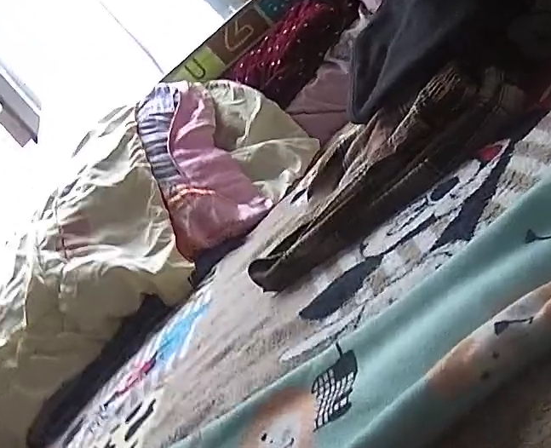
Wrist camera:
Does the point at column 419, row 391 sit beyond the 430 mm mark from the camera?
Nope.
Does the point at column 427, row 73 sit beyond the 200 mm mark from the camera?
Yep.
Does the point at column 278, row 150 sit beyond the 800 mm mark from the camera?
Yep.
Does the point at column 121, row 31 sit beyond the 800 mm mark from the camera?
Yep.
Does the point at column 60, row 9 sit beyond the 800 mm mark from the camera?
Yep.
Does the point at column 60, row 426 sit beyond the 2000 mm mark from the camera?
Nope.
